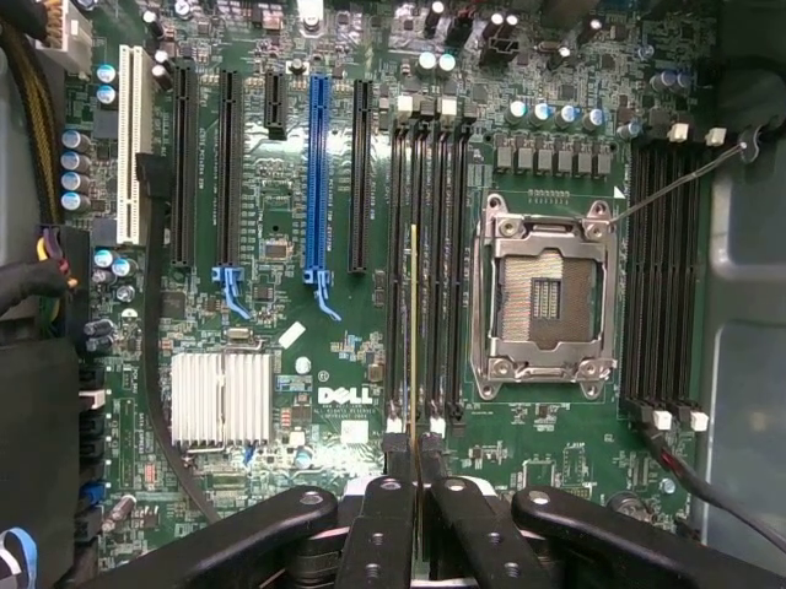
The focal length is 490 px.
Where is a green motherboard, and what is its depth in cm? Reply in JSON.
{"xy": [369, 368], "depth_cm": 23.9}
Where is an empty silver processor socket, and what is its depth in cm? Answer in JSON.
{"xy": [545, 296], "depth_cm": 24.5}
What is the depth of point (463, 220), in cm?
23.9
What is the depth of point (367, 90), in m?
0.225
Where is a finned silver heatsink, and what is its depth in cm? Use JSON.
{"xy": [220, 399], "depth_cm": 22.3}
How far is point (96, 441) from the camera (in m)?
0.221
